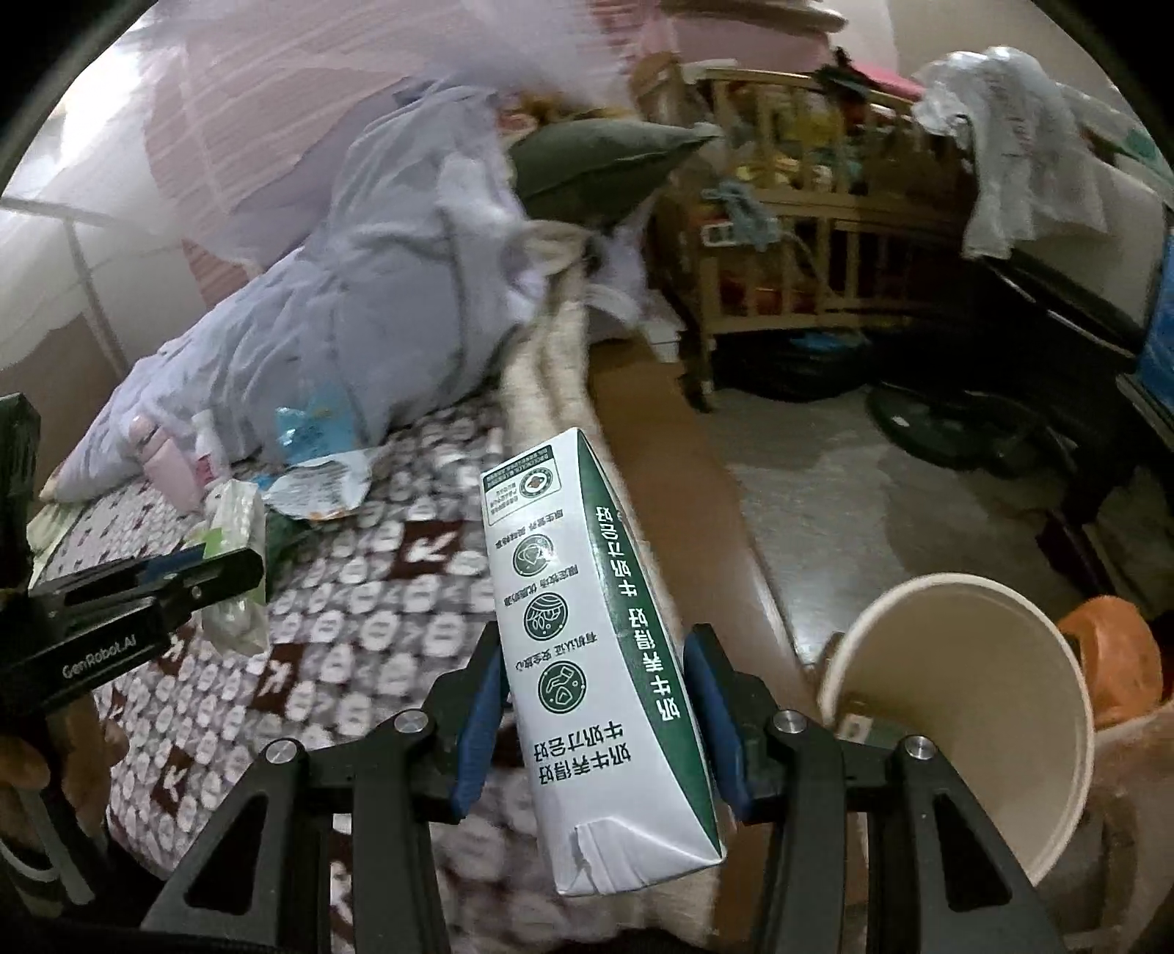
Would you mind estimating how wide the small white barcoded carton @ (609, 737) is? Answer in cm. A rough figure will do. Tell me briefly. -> The small white barcoded carton @ (609, 737) is approximately 4 cm in width.
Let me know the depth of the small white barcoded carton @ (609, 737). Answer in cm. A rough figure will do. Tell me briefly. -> The distance between the lens and the small white barcoded carton @ (609, 737) is 8 cm.
